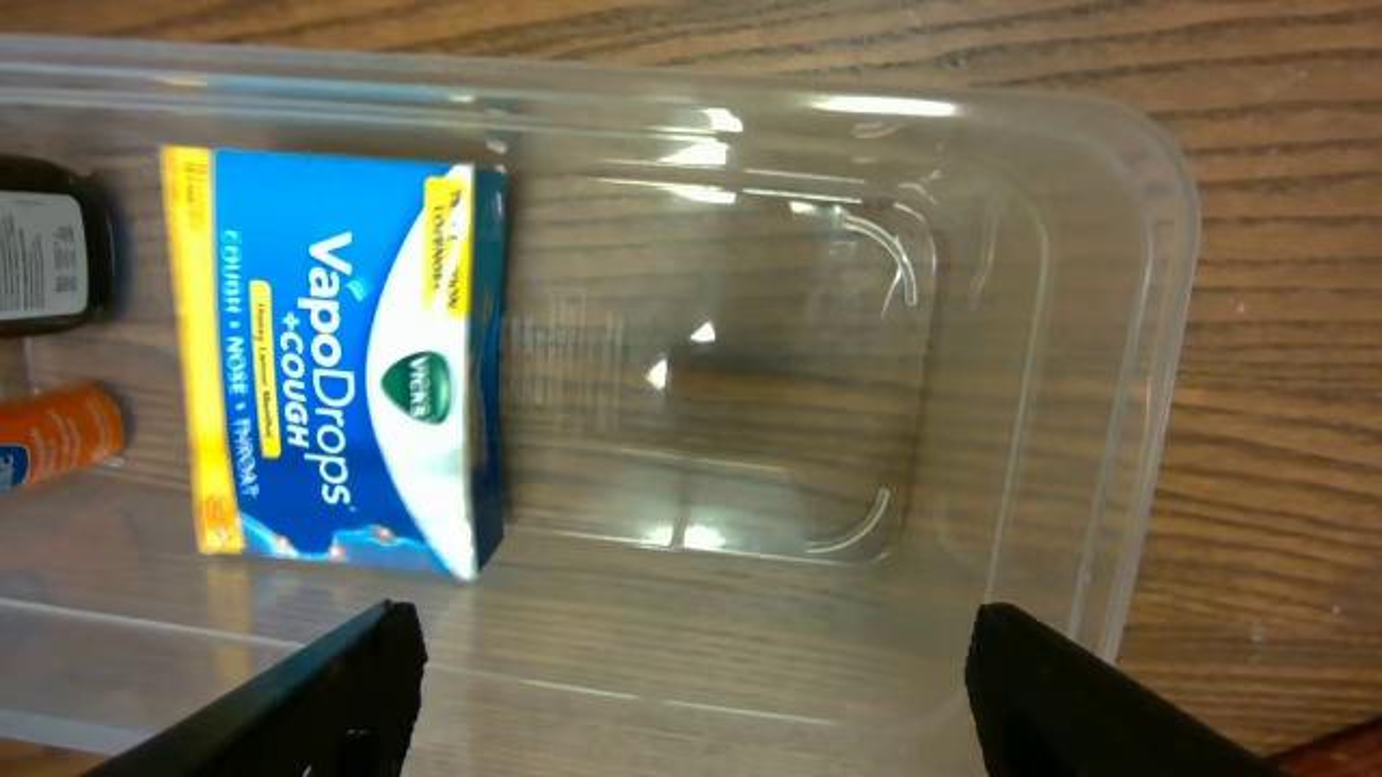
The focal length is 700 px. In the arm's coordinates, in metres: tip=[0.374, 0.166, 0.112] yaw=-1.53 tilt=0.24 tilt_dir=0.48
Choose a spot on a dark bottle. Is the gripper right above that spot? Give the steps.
Dark bottle: at (55, 214)
Where the gripper would land: (728, 416)
Offset right in the picture ≈ -0.198 m
Offset up in the picture ≈ 0.059 m
Picture right, in the arm's axes = (cos(yaw), sin(yaw)) = (cos(-1.53), sin(-1.53)) = (0.041, -0.999)
Picture up, in the arm's axes = (-sin(yaw), cos(yaw)) = (0.999, 0.041)
Move = offset right × picture right + offset up × picture up = -0.198 × (0.041, -0.999) + 0.059 × (0.999, 0.041) = (0.051, 0.200) m
Target = tip + move = (0.374, 0.166) + (0.051, 0.200) = (0.425, 0.366) m
Length of the move = √(0.051² + 0.200²) = 0.206 m
Lined up (within 0.02 m)? 0.206 ≥ 0.02, so no
